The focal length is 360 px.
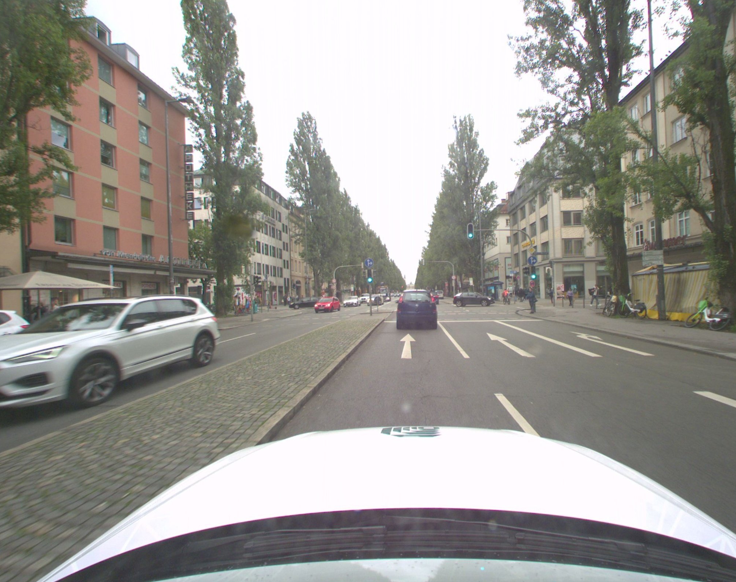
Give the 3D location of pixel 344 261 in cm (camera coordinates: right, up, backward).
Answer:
(-417, 565, -7003)

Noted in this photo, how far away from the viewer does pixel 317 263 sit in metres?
61.2

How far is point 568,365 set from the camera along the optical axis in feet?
21.9

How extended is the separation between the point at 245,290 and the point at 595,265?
145ft

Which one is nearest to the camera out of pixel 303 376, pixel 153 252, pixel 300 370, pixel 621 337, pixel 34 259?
pixel 303 376

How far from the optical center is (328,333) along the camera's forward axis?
1272 centimetres

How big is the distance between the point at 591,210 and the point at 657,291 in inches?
197

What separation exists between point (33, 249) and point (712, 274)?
31.8 m

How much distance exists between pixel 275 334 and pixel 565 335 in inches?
424

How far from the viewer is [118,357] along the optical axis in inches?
248

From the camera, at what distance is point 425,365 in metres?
7.28

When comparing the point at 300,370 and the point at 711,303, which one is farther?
the point at 711,303

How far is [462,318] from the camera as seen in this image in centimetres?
1902

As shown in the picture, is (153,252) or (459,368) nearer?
(459,368)

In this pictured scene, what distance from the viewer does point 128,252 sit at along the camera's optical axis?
92.1 ft

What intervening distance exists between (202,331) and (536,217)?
1891 inches

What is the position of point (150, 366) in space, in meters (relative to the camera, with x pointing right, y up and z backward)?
(-3.83, -1.33, -6.82)

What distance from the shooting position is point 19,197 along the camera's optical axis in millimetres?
14925

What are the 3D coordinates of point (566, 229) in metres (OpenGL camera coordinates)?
(24.24, 7.32, -40.91)

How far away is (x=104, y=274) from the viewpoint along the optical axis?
26289 mm

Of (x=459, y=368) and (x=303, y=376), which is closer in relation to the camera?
(x=303, y=376)

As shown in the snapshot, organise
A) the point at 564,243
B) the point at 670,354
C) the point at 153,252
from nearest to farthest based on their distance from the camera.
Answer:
the point at 670,354
the point at 153,252
the point at 564,243

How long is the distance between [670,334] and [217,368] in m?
12.4
